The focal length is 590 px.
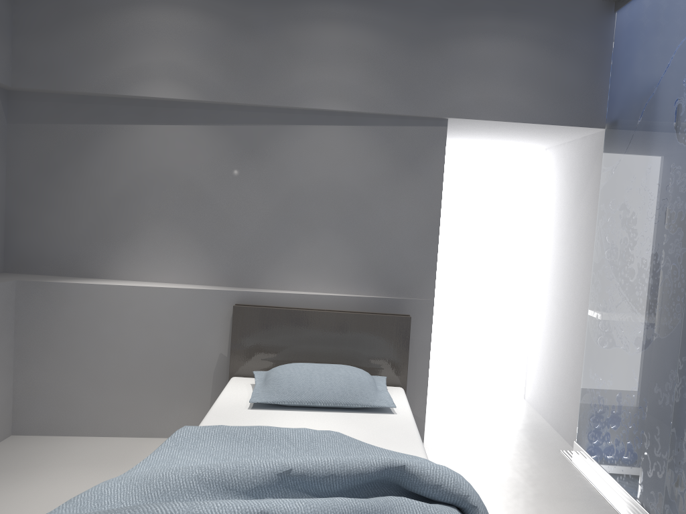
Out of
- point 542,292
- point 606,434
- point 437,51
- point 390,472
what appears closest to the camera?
point 390,472

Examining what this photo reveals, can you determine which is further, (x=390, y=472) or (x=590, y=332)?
(x=590, y=332)

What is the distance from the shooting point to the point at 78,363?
343 cm

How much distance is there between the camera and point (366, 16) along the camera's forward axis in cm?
348

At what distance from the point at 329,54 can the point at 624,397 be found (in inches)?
98.5

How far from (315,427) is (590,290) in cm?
196

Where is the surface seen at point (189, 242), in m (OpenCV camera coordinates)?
(-0.94, -0.09, 3.62)

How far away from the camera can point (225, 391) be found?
3.11 meters

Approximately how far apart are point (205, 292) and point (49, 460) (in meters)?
1.19

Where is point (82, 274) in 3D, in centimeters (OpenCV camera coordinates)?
(-159, 10, 363)

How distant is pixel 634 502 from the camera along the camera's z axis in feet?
9.62

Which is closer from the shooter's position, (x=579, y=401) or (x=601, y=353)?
(x=601, y=353)

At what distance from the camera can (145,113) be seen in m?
3.56

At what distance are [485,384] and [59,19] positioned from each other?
416 cm

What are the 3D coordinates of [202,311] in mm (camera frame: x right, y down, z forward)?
(-823, 320, 3486)

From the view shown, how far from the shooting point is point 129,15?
343 cm

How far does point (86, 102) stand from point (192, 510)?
279 cm

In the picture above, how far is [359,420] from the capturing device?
2.79 m

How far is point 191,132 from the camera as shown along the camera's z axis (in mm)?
3570

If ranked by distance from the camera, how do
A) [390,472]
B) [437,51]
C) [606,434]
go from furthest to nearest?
[437,51] > [606,434] > [390,472]

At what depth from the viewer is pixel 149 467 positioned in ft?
6.94

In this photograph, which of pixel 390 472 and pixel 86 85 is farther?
pixel 86 85

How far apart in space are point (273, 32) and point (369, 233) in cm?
131
